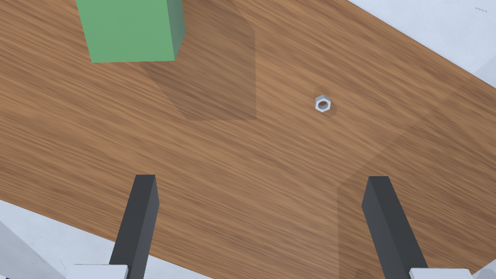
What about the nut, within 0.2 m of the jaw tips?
yes

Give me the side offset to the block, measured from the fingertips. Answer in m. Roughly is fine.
left: 0.07 m

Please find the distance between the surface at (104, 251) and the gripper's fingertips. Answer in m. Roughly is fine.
0.26 m

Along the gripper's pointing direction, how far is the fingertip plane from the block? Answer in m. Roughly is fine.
0.08 m

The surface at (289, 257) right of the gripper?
yes

